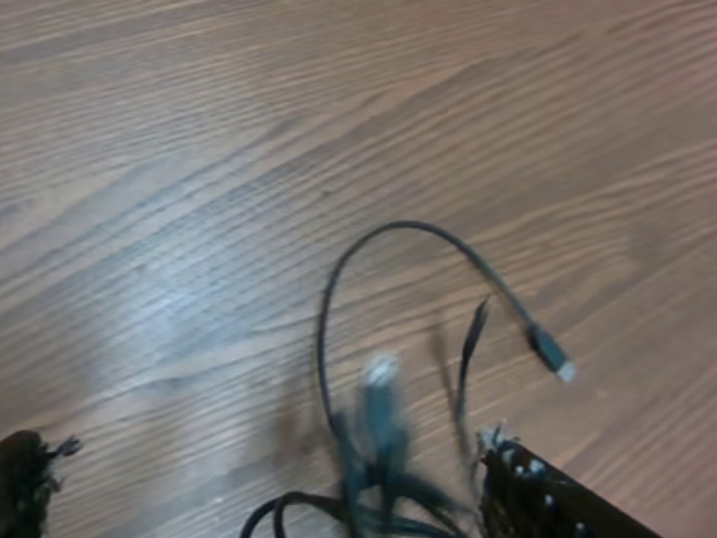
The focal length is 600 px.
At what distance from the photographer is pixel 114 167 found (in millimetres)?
343

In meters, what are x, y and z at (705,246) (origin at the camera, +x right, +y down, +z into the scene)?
(0.278, -0.019, 0.523)

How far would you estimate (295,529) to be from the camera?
0.356m

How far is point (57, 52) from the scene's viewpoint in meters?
0.339

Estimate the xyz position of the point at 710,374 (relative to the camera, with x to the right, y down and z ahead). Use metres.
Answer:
(0.271, 0.082, 0.504)

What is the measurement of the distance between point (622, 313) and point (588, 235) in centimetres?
6.5

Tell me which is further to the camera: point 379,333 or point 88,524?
point 379,333

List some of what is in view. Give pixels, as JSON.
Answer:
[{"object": "cables", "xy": [392, 440]}]

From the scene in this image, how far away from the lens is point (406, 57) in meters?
0.438

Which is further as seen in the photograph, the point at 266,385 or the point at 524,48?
the point at 524,48

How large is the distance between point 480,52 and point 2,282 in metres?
0.372

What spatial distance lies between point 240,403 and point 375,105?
22.3 cm

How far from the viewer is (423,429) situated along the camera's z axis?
0.400 metres

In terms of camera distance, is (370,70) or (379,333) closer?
(379,333)

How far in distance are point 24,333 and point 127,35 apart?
195 millimetres

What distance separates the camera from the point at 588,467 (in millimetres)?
446

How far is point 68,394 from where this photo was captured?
315mm

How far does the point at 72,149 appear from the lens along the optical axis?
1.098 feet
